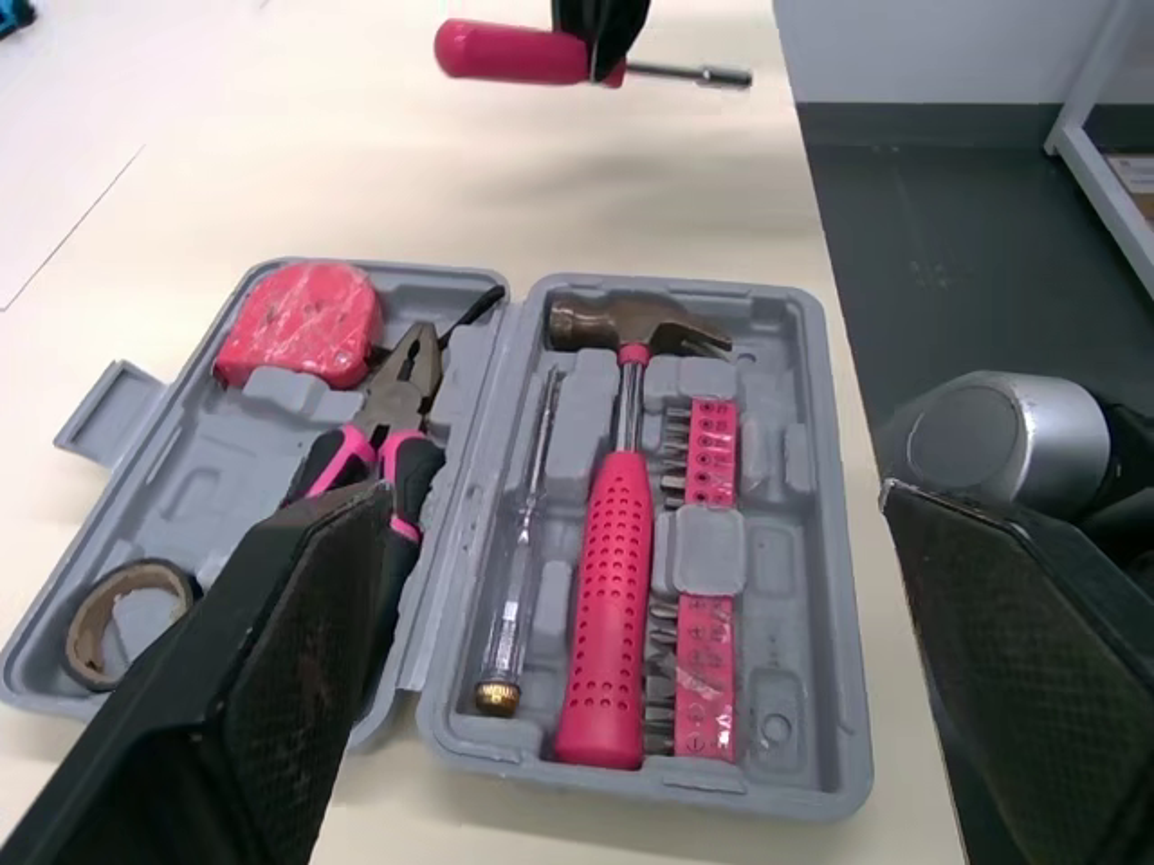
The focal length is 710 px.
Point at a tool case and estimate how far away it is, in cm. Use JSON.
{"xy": [202, 455], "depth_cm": 26.3}
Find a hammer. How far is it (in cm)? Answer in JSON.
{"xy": [639, 325], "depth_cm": 28.0}
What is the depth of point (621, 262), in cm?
33.7
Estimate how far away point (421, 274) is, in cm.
30.7
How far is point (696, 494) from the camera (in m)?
0.23
